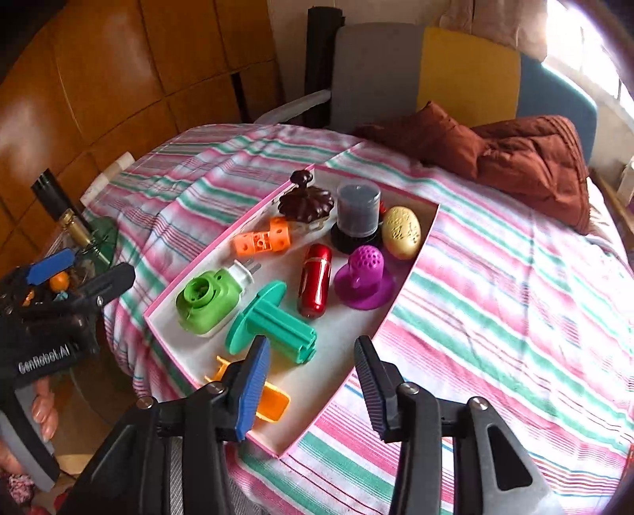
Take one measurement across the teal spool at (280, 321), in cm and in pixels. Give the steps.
Real span ≈ 5.8 cm
Edges: (236, 315), (310, 326)
Span in pixels = √((310 - 236)² + (326 - 315)²) = 75 px
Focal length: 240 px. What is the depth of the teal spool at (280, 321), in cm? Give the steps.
Distance = focal length × real span / span in pixels = 240 × 5.8 / 75 = 18.6 cm
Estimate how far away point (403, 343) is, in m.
0.194
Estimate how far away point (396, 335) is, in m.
0.199
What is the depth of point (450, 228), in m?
0.270
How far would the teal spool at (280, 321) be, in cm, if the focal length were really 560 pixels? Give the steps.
Distance = focal length × real span / span in pixels = 560 × 5.8 / 75 = 43.3 cm
